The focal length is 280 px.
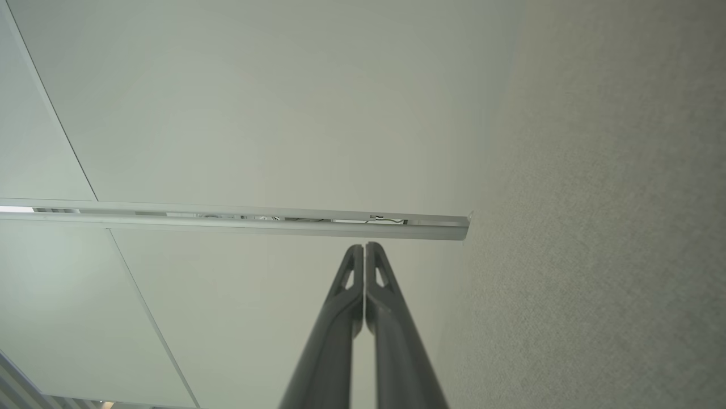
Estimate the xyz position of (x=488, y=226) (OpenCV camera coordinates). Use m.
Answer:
(0.146, -0.001, 0.326)

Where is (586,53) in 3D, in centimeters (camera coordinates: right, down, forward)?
(14.7, -11.4, 17.7)

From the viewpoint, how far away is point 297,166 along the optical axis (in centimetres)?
66.5

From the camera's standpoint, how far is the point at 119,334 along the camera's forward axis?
96.9cm

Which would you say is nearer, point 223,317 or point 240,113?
point 240,113

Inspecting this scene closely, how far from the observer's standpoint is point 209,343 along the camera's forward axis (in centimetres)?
94.6

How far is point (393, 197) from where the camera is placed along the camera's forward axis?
69.5 centimetres

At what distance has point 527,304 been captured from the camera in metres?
0.226

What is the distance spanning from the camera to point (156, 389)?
3.653 feet

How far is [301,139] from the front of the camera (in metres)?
0.634

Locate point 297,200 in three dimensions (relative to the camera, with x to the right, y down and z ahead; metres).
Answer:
(-0.165, -0.067, 0.705)

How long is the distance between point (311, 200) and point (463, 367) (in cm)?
49.7

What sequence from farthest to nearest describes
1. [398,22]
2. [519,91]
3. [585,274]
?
[398,22]
[519,91]
[585,274]

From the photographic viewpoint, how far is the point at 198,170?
26.84 inches

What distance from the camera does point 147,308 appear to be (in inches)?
35.27

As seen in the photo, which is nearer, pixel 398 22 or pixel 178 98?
pixel 398 22

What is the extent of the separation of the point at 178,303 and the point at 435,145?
0.887 meters

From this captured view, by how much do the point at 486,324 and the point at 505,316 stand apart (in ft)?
0.173

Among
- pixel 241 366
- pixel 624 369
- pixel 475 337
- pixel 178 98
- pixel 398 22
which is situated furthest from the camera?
pixel 241 366

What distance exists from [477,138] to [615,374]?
0.573 meters

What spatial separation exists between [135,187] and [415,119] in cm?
72.2

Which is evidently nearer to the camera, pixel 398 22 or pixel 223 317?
pixel 398 22

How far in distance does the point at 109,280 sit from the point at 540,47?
46.42 inches
